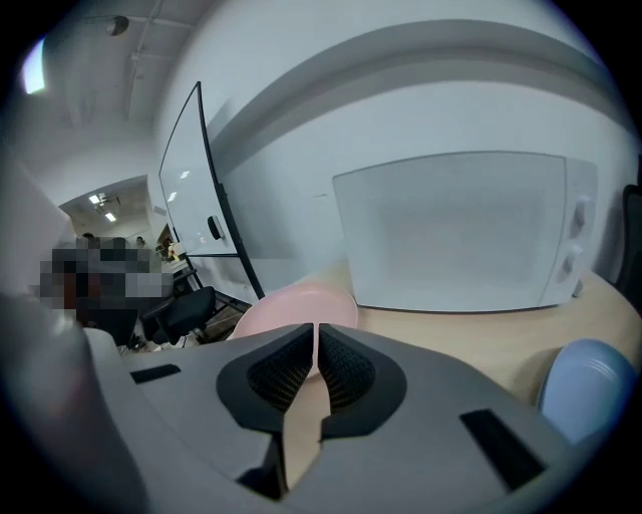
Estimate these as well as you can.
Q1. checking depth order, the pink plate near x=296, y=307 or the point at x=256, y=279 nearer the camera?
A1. pink plate near x=296, y=307

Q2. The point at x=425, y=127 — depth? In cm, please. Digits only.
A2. 36.2

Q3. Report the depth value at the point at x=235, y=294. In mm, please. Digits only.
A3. 1703

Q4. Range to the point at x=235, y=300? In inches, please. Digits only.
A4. 69.2

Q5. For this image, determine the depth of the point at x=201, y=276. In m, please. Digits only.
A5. 2.358

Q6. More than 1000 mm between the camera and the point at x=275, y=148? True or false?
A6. false

